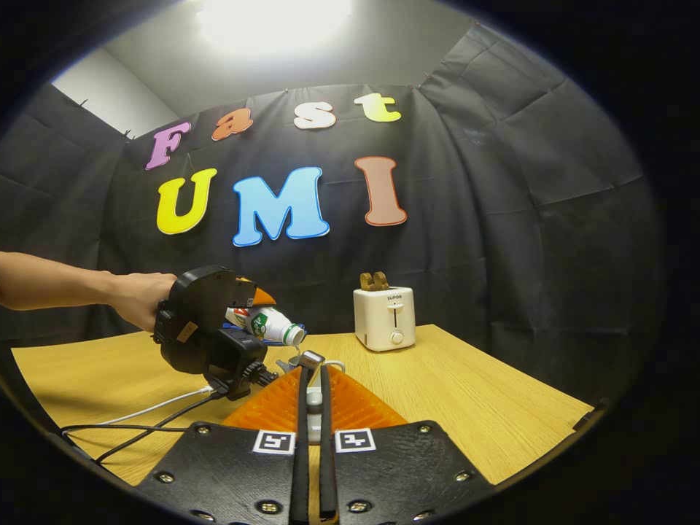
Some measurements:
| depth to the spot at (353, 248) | 80.1 cm |
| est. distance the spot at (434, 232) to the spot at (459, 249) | 11.7 cm |
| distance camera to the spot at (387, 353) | 51.4 cm |
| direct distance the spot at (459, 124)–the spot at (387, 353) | 106.6 cm |
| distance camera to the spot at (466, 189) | 74.8 cm |
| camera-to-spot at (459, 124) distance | 77.4 cm |
